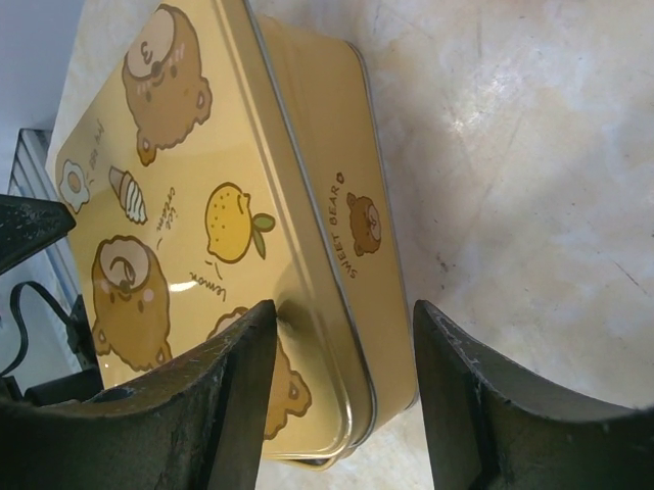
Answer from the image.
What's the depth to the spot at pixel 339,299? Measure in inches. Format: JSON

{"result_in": 5.9}

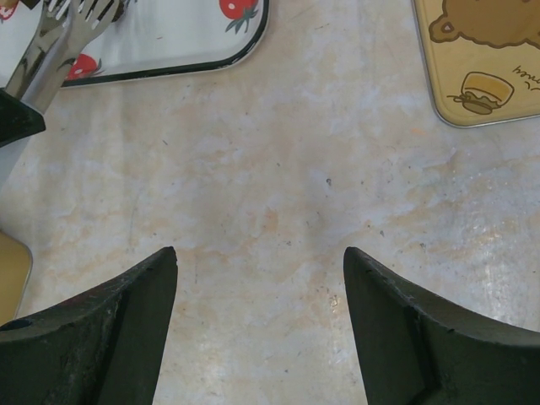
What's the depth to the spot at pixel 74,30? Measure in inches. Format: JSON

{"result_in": 12.1}

